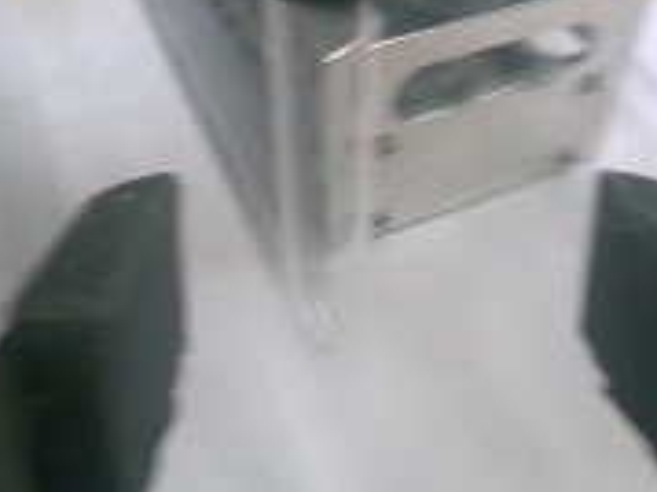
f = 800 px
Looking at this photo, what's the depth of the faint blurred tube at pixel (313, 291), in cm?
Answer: 24.5
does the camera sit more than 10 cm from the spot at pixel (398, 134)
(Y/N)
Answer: Y
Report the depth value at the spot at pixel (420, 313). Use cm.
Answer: 23.8
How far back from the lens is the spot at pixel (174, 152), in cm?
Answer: 28.5
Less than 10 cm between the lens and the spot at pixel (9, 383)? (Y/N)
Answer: Y
